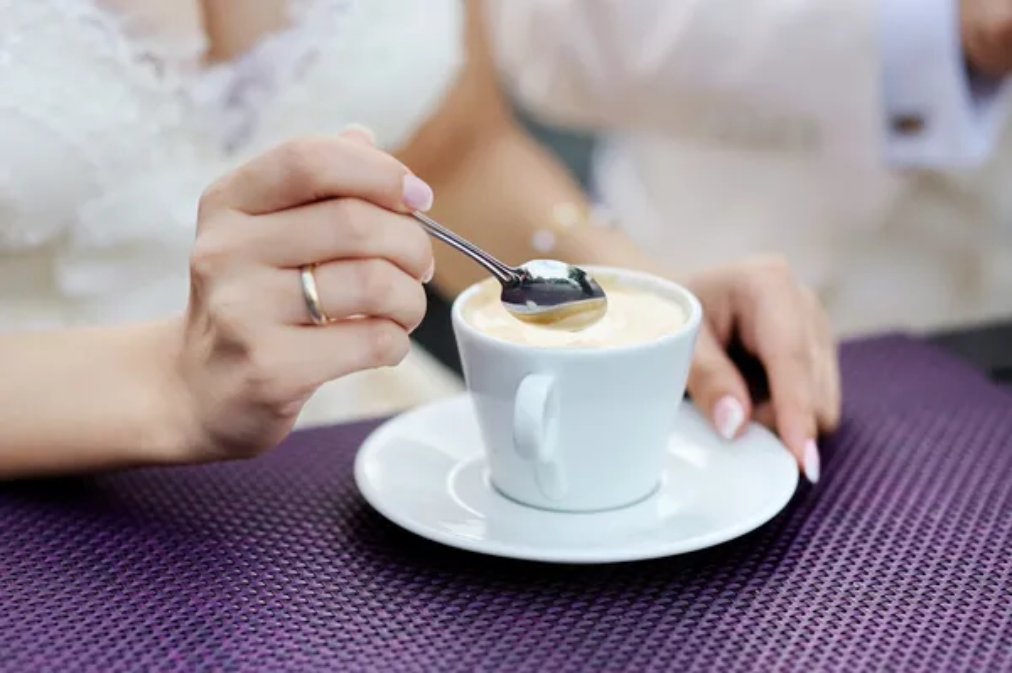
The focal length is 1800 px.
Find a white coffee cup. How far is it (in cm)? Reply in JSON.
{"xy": [579, 407], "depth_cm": 57.8}
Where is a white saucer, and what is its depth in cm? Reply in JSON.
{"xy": [493, 523], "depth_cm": 58.4}
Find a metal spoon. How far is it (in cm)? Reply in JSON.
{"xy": [535, 285], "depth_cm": 60.6}
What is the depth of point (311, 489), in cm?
62.6
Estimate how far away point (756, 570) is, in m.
0.563
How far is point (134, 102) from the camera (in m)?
0.736
